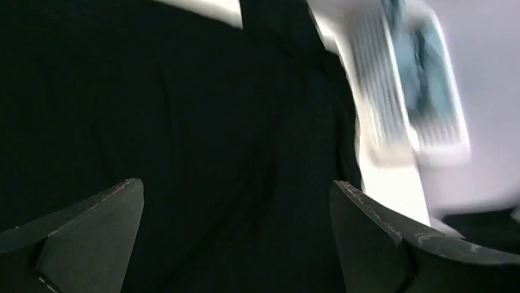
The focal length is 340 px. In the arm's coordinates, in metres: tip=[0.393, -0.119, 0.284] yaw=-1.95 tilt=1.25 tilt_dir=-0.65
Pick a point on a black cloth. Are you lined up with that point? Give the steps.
Black cloth: at (107, 85)
Where the gripper would land if it went straight down: (85, 218)
Gap right in the image ≈ 0.005 m
Gap up in the image ≈ 0.154 m
Image right, in the arm's axes = (cos(yaw), sin(yaw)) = (cos(-1.95), sin(-1.95)) = (-0.370, -0.929)
Image up, in the arm's axes = (-sin(yaw), cos(yaw)) = (0.929, -0.370)
Move = gap right × image right + gap up × image up = 0.005 × (-0.370, -0.929) + 0.154 × (0.929, -0.370) = (0.141, -0.062) m
Goal = tip + move = (0.393, -0.119) + (0.141, -0.062) = (0.534, -0.181) m
Distance to move = √(0.141² + (-0.062)²) = 0.154 m
Lined up (within 0.02 m)? 0.154 ≥ 0.02, so no
